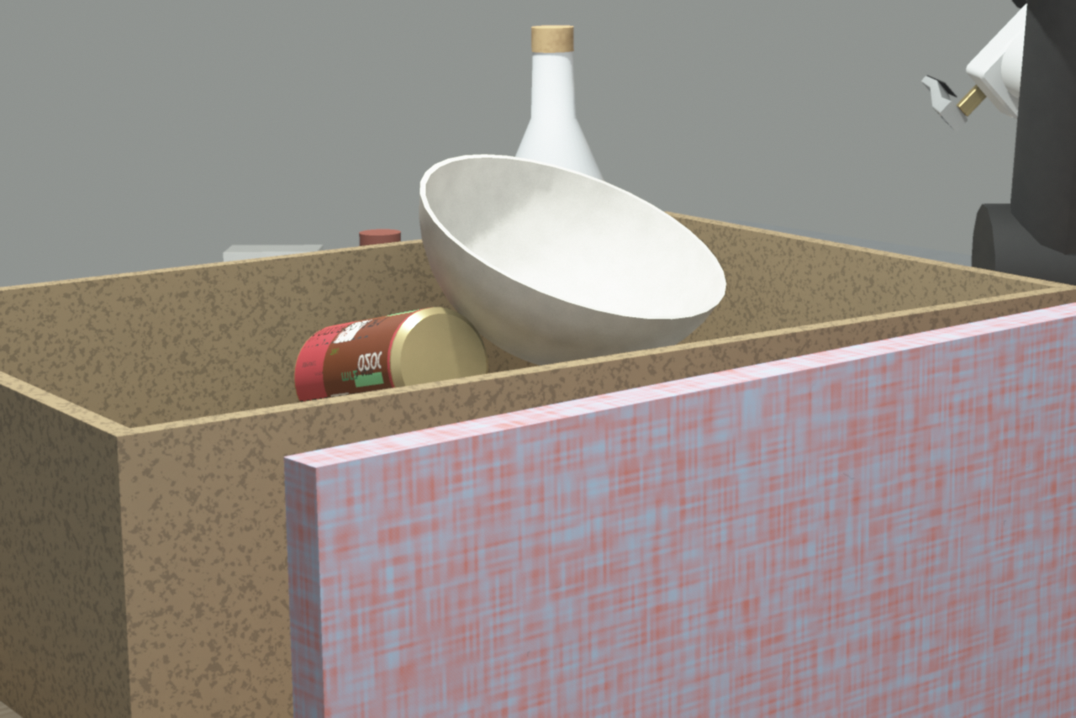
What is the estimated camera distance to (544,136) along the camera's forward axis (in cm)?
167.1

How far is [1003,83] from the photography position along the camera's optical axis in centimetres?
193.1

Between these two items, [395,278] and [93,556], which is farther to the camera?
[395,278]

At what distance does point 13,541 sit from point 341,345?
0.948 ft

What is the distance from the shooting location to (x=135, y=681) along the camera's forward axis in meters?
1.067

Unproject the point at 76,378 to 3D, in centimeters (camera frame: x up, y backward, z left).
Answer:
(-1.2, -144.9, 28.1)

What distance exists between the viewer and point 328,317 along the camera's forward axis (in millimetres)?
1540

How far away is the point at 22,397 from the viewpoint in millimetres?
1132

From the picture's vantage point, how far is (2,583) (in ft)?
3.891

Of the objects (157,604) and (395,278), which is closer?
(157,604)

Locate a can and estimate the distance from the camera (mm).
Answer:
(388, 354), 1348 mm

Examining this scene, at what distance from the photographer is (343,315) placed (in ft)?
5.073

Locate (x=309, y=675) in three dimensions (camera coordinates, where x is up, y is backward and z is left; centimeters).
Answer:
(-11.1, -83.1, 8.0)

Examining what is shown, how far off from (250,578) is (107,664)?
0.249ft

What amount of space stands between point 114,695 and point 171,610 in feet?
0.162

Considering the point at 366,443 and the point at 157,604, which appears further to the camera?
the point at 157,604

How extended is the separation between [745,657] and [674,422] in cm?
11.0

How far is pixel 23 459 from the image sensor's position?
44.93 inches
